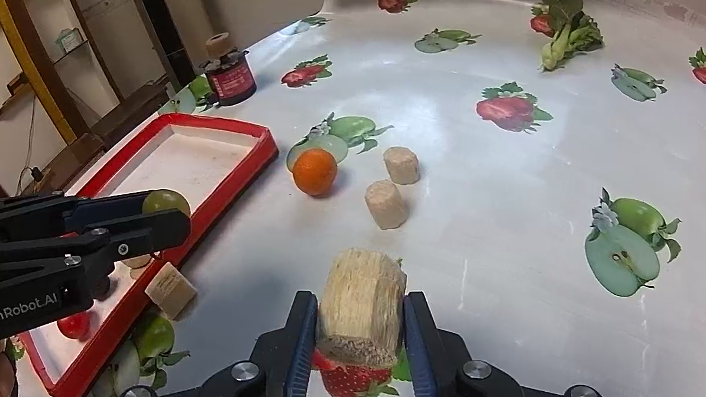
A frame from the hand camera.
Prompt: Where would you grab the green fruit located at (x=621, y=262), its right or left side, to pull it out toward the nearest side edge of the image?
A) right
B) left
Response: A) right

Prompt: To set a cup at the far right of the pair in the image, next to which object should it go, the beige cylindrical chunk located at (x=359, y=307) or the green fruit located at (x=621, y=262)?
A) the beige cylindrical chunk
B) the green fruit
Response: B) the green fruit

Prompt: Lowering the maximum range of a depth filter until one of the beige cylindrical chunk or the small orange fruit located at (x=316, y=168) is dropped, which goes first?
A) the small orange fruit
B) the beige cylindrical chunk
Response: A) the small orange fruit

